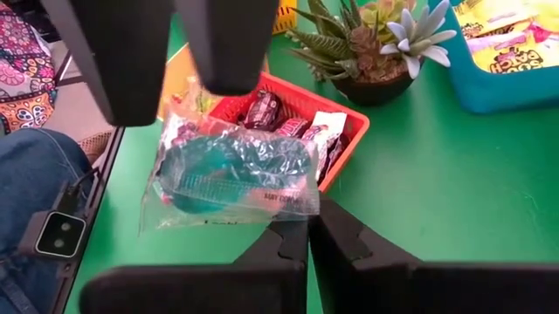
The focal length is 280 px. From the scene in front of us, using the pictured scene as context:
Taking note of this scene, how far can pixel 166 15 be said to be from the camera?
81 millimetres

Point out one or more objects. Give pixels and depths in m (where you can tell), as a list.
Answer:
- clear candy packet (234, 178)
- small potted succulent (371, 47): 0.241 m

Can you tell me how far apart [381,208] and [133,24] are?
0.816 feet

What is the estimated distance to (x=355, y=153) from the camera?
0.298m

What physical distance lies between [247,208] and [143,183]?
0.313 m

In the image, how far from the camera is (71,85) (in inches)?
79.05

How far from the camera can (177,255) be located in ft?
0.971

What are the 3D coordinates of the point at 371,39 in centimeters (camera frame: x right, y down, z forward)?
(7.8, -9.8, 23.8)

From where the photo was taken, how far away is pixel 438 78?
31.4 cm

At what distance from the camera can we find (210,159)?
0.085 metres

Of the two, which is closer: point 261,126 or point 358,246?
point 358,246

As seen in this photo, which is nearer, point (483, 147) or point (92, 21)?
point (92, 21)

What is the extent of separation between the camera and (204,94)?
1.090ft

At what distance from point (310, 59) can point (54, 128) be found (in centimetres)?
217.5

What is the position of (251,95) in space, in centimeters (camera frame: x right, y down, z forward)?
(-3.2, -7.0, 33.2)

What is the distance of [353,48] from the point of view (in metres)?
0.241

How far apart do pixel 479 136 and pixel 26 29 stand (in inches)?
112.48

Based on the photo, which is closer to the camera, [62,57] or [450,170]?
[450,170]
